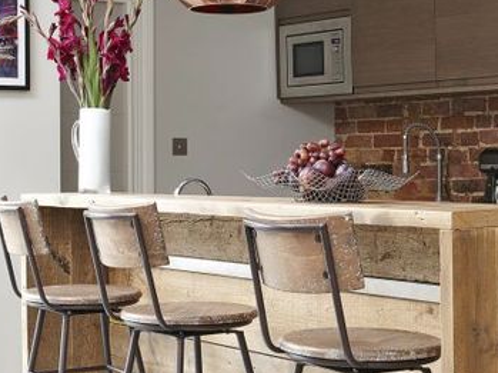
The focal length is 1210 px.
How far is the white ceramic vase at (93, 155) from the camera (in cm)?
418.0
